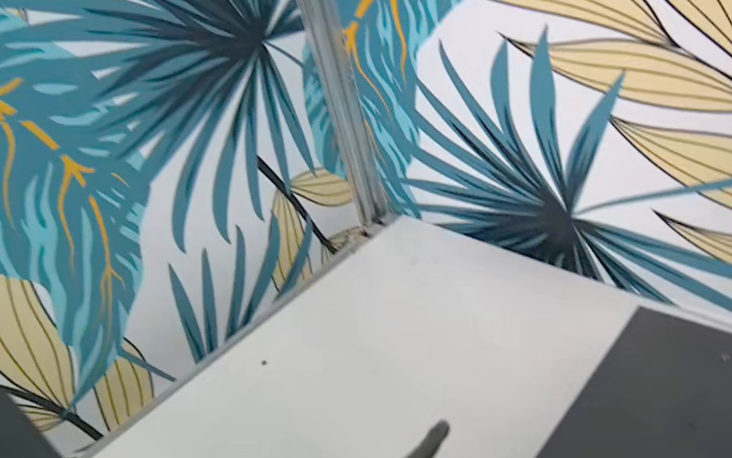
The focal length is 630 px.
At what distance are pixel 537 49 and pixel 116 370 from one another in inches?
22.04

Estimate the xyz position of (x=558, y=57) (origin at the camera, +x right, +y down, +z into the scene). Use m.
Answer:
(0.180, -0.149, 0.594)

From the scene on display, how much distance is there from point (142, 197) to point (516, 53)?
42.2cm

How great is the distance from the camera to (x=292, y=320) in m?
0.74

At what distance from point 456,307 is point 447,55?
0.26 m

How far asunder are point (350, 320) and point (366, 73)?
293 mm

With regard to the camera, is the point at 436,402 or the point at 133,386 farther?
the point at 133,386

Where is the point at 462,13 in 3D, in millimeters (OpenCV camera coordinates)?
(99, -205, 651)

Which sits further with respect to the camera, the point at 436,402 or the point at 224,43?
the point at 224,43

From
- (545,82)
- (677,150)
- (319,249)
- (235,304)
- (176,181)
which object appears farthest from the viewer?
(319,249)

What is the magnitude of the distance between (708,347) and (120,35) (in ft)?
1.98

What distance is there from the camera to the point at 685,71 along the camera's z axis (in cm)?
51.6

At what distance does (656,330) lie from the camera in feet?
1.73

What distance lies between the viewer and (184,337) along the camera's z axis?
776 millimetres

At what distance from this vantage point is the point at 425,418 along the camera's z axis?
575 mm

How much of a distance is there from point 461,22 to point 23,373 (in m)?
0.57

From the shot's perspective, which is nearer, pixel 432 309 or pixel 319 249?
pixel 432 309

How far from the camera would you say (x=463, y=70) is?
26.89 inches

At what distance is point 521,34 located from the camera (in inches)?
24.06

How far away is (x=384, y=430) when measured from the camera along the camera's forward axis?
57.6 cm

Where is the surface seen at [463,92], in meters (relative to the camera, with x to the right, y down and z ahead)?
(0.107, -0.139, 0.699)

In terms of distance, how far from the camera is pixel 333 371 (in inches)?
25.81

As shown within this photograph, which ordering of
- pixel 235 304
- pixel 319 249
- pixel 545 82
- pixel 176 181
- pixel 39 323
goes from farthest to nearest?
pixel 319 249 > pixel 235 304 > pixel 176 181 > pixel 39 323 > pixel 545 82
